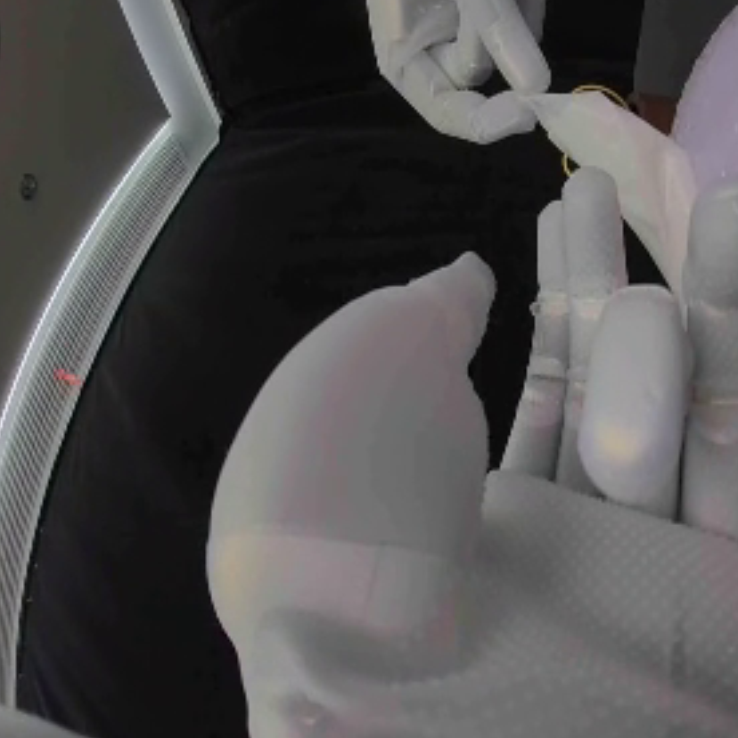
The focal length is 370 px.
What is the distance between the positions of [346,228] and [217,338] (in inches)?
17.55

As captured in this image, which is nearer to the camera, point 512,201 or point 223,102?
point 512,201

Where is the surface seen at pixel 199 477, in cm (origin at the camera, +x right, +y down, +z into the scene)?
(-43.1, 21.8, 88.0)

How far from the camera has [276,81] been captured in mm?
1358

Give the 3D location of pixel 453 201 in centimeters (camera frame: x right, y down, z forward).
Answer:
(20.9, -35.0, 88.2)

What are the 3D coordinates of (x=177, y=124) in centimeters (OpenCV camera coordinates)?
(-89.5, -79.8, 138.6)

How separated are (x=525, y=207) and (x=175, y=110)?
148.7 cm

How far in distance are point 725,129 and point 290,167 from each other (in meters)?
1.33

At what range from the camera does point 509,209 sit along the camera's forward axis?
806 millimetres

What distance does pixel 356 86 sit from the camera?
126.5cm

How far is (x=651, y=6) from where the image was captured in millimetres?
321

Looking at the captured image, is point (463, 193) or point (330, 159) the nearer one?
point (463, 193)

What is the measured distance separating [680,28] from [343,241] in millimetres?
857

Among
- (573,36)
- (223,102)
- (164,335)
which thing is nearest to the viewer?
(573,36)

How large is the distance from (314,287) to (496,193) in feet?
1.69

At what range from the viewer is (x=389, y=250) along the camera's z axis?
0.90 m

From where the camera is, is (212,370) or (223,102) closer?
(212,370)

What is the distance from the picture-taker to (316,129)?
1.27 m

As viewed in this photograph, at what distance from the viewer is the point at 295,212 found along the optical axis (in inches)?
43.69

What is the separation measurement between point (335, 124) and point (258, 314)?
2.166 ft

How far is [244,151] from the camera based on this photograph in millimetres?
1425

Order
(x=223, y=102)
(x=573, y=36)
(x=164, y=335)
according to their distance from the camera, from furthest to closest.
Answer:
1. (x=223, y=102)
2. (x=164, y=335)
3. (x=573, y=36)

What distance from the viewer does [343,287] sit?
91.3 cm
